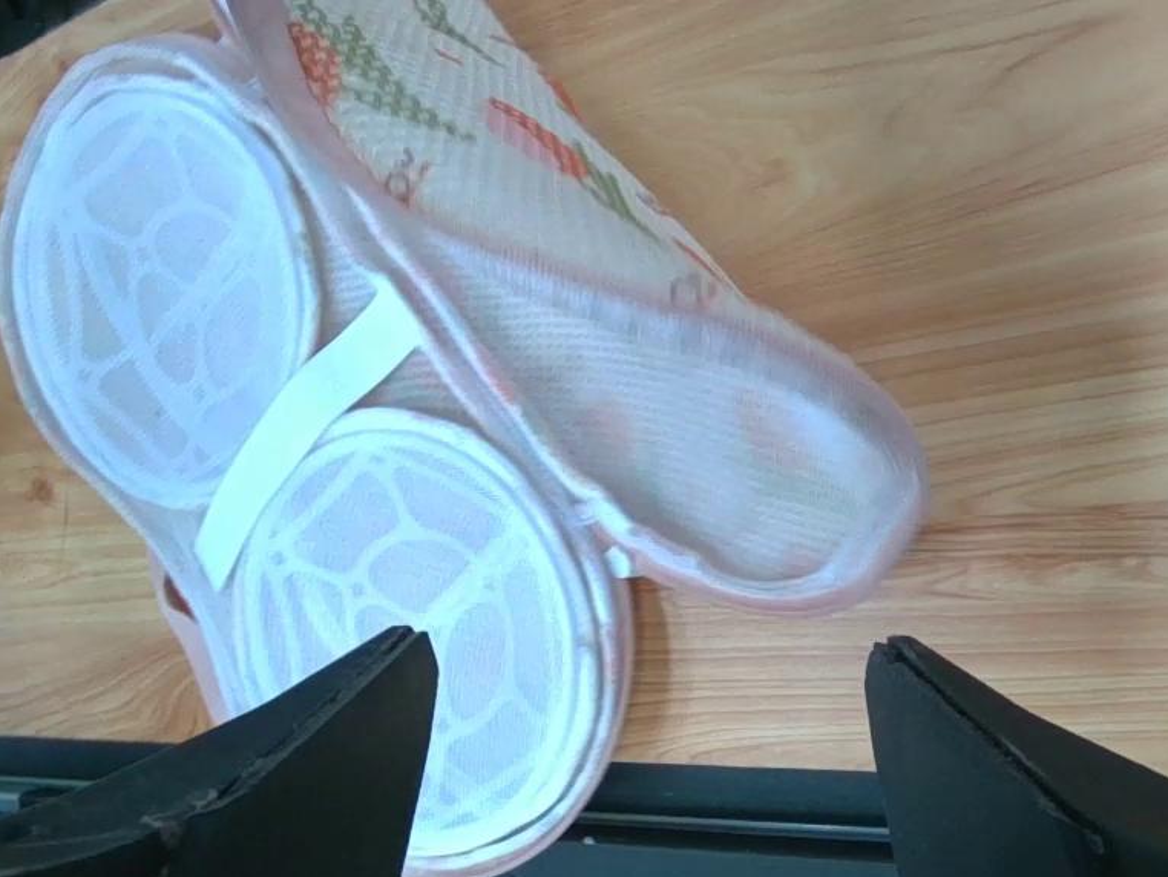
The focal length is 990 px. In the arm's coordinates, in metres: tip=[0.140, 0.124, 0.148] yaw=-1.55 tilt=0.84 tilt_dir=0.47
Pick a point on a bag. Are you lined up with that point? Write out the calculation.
Bag: at (439, 531)
Spot straight below the gripper: (856, 549)
Offset right in the picture ≈ -0.136 m
Offset up in the picture ≈ -0.001 m
Picture right, in the arm's axes = (cos(yaw), sin(yaw)) = (cos(-1.55), sin(-1.55)) = (0.021, -1.000)
Picture up, in the arm's axes = (-sin(yaw), cos(yaw)) = (1.000, 0.021)
Move = offset right × picture right + offset up × picture up = -0.136 × (0.021, -1.000) + (-0.001) × (1.000, 0.021) = (-0.004, 0.136) m
Goal = tip + move = (0.140, 0.124) + (-0.004, 0.136) = (0.136, 0.260) m
Length of the move = √((-0.004)² + 0.136²) = 0.136 m
Lined up (within 0.02 m)? 0.136 ≥ 0.02, so no
